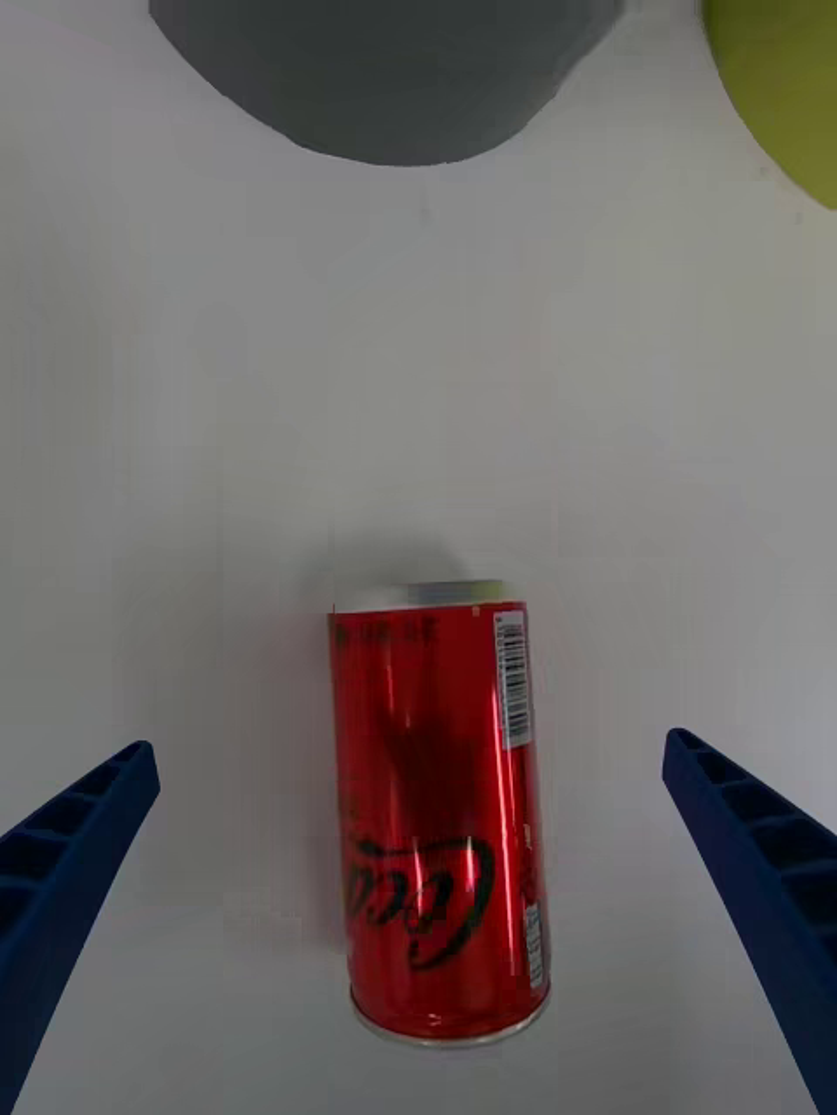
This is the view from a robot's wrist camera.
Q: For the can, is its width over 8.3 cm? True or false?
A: False
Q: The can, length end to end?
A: 10 cm
